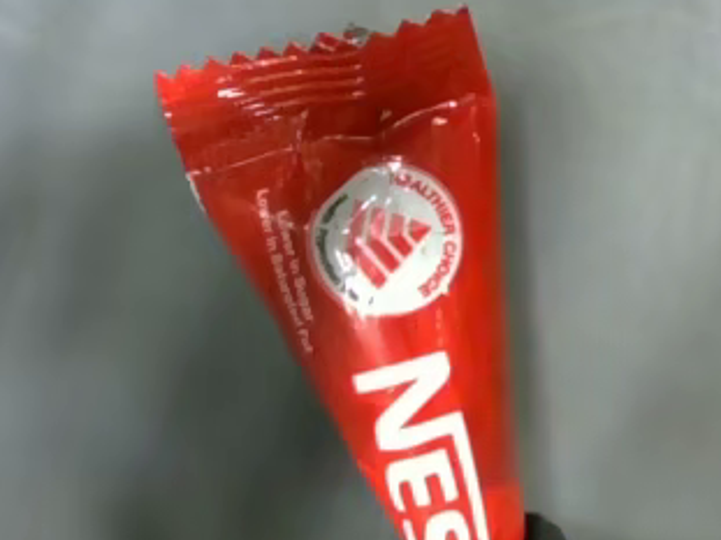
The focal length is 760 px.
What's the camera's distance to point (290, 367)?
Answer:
around 9.5 cm
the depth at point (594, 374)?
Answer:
around 8.9 cm
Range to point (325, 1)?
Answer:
around 8.7 cm
